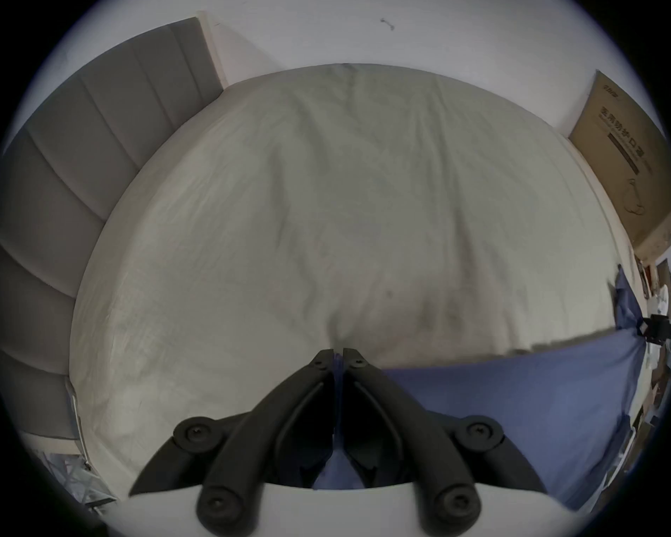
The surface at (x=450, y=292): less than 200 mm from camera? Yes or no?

Yes

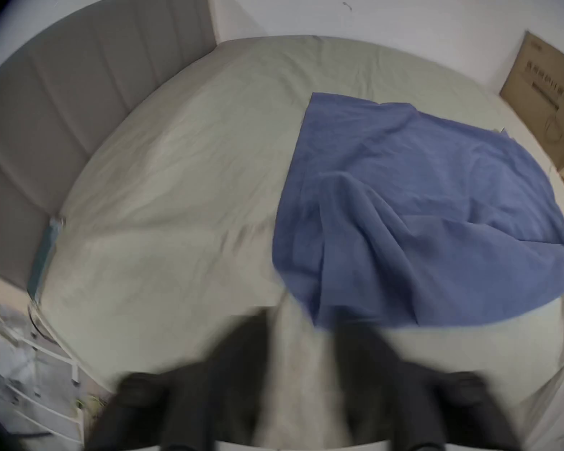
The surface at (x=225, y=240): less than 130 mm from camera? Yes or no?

No

